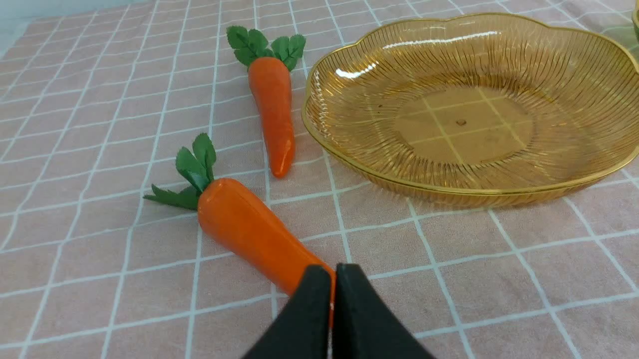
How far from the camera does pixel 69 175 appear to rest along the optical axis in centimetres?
37.7

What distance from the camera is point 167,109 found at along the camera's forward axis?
438mm

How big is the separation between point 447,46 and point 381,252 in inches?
9.01

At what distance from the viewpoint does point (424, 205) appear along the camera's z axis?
297mm

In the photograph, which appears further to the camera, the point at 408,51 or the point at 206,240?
the point at 408,51

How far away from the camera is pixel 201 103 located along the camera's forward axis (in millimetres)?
439

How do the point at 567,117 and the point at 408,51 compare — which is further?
the point at 408,51

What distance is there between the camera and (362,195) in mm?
313

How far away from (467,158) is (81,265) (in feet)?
0.900

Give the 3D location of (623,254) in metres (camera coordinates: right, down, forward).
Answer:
(0.167, 0.038, 0.250)

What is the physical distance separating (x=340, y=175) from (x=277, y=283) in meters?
0.104

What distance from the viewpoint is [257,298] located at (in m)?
0.260

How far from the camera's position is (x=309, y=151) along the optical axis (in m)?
0.358

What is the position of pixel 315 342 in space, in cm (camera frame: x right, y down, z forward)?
(-0.1, 2.8, 7.9)

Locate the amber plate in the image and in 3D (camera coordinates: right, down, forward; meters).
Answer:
(450, 192), at (0.073, 0.004, 0.257)

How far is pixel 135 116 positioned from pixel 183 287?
0.229 metres

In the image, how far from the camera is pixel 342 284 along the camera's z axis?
0.102 metres

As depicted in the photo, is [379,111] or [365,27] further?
[365,27]
